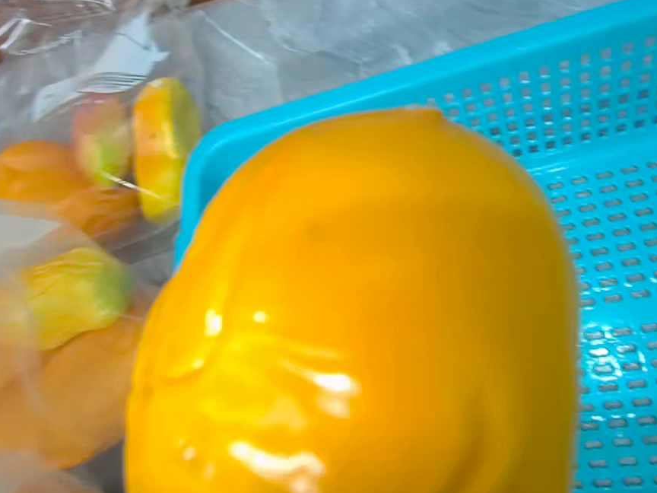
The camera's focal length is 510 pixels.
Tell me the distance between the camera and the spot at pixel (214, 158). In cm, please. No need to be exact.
32 centimetres.
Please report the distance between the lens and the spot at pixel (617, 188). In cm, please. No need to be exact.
32 centimetres.
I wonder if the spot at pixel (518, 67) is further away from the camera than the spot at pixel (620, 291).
Nope.
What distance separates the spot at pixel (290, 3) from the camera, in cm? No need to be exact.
46 centimetres.
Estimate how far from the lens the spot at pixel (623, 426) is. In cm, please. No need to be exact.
30 centimetres.
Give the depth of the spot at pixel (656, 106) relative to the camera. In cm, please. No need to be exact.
29 centimetres.
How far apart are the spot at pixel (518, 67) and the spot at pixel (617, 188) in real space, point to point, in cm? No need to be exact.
11 centimetres.
